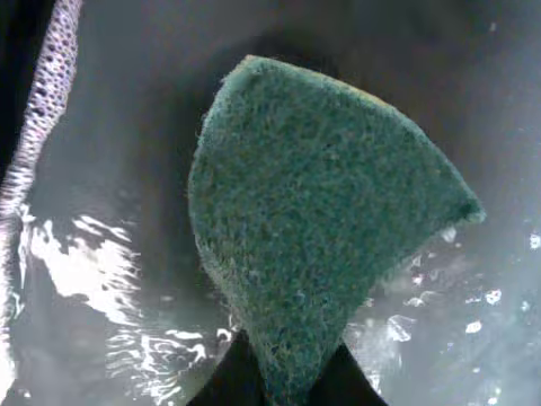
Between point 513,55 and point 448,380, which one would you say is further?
point 448,380

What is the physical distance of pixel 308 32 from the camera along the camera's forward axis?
0.278 ft

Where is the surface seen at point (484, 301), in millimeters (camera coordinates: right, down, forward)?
(63, 29, 104)

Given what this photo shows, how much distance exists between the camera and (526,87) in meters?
0.091

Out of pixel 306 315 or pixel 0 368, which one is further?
pixel 0 368

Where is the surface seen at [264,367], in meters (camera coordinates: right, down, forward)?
(-0.001, 0.032, 0.070)

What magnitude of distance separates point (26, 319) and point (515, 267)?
136 millimetres

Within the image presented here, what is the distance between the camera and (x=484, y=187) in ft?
0.315

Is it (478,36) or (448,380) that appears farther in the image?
(448,380)

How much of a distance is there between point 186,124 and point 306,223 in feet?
0.127

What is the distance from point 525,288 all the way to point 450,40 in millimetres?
74

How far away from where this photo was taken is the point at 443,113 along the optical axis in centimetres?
9.2

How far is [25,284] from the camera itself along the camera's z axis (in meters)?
0.097

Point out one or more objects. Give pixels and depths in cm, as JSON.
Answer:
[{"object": "green sponge", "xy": [319, 226], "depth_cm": 7.2}]

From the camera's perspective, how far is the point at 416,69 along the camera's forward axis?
89 mm

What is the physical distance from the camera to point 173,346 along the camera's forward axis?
10.2 centimetres

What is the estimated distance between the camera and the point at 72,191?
9.2cm

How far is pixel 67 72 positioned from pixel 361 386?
89mm
